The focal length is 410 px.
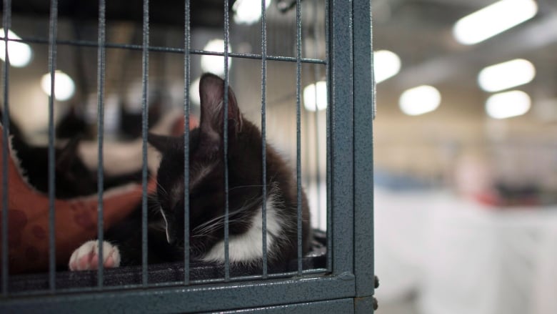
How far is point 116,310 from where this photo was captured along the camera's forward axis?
1.64 feet

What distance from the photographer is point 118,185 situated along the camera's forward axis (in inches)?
41.6

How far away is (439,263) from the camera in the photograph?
2.70 metres

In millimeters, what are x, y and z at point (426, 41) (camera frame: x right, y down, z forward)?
(1848, -1434, 5059)

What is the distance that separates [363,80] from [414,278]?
6.35 feet

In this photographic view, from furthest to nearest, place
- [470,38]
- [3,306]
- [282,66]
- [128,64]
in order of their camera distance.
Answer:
[470,38]
[128,64]
[282,66]
[3,306]

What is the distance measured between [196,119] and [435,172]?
23.0ft

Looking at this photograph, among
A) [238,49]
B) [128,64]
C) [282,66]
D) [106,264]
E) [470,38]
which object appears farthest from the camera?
[470,38]

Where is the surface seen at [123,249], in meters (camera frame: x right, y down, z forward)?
(-0.25, 0.15, 0.65)

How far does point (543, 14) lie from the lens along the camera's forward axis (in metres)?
3.75

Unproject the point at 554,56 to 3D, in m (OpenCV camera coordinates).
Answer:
(3.85, -1.40, 5.65)

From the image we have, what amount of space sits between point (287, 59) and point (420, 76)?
6.33m

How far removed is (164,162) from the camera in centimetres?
75

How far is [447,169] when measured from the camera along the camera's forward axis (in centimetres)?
703

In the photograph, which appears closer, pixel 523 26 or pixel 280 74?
pixel 280 74

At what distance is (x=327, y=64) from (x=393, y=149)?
7.79 meters

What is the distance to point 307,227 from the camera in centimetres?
73

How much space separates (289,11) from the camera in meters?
0.88

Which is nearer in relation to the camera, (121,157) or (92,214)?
(92,214)

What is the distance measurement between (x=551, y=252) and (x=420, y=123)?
715 centimetres

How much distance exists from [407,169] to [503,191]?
3.45 m

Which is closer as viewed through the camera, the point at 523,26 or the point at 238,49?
the point at 238,49

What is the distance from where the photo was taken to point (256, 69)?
50.4 inches
